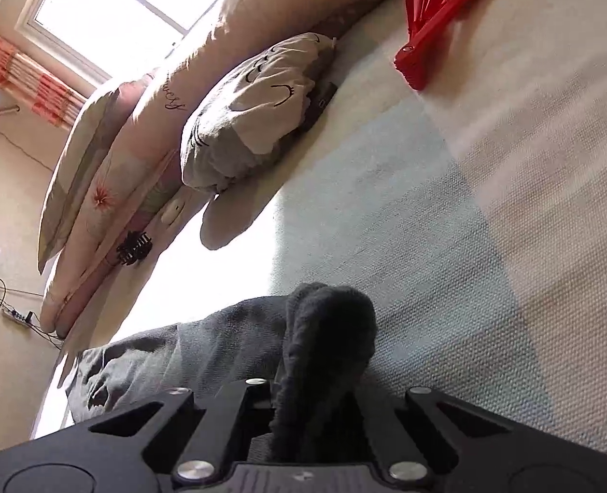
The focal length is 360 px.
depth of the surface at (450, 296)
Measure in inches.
4.8 inches from the camera.

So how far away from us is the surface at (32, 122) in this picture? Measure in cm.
218.9 centimetres.

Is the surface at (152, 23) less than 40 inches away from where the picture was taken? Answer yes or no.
no

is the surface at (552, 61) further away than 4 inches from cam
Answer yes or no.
yes

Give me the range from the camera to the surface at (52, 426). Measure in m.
0.606 metres from the camera.

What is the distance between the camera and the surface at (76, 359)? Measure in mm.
666 millimetres or so.

